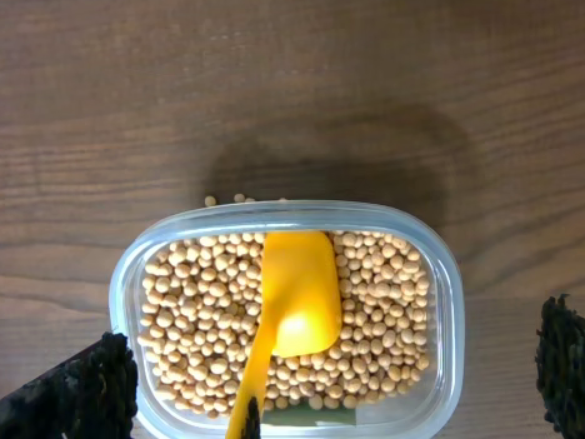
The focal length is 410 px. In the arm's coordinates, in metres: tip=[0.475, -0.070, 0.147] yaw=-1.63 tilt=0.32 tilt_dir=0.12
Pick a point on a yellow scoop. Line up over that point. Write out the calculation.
Yellow scoop: at (298, 300)
Where the gripper would land: (334, 259)
Gap right in the picture ≈ -0.015 m
Gap up in the picture ≈ -0.015 m
Picture right, in the arm's axes = (cos(yaw), sin(yaw)) = (cos(-1.63), sin(-1.63)) = (-0.059, -0.998)
Picture up, in the arm's axes = (-sin(yaw), cos(yaw)) = (0.998, -0.059)
Move = gap right * picture right + gap up * picture up = -0.015 * (-0.059, -0.998) + (-0.015) * (0.998, -0.059) = (-0.014, 0.016) m
New position = tip + move = (0.475, -0.070) + (-0.014, 0.016) = (0.461, -0.054) m
Distance to move = sqrt((-0.014)^2 + 0.016^2) = 0.021 m
Lined up before the move (within 0.02 m)? 0.021 >= 0.02, so no
